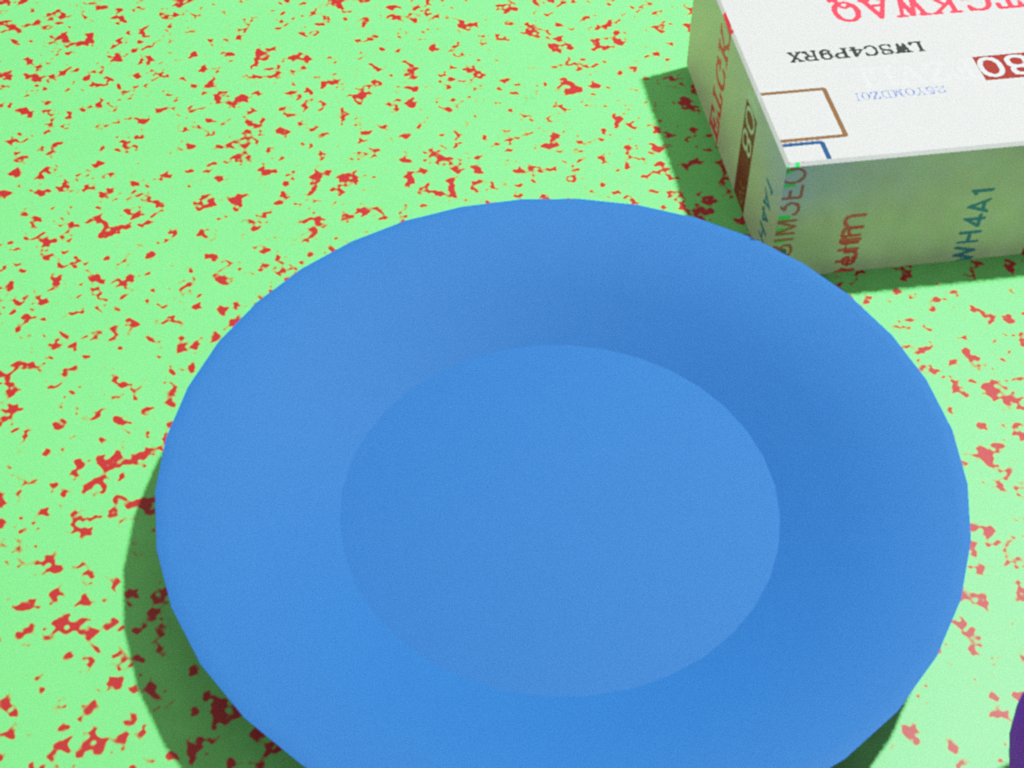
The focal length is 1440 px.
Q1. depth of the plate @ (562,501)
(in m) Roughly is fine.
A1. about 0.33m

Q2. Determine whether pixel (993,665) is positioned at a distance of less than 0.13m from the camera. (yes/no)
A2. no

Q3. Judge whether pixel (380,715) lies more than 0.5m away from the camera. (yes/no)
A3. no

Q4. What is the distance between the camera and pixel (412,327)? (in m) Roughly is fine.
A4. about 0.36m

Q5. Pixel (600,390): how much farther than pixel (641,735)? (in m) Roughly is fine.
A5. about 0.07m

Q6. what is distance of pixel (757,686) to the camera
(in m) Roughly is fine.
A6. about 0.29m

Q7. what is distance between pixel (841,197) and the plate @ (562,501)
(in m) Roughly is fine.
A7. about 0.11m

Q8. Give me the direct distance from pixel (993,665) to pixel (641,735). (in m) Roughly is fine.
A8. about 0.08m

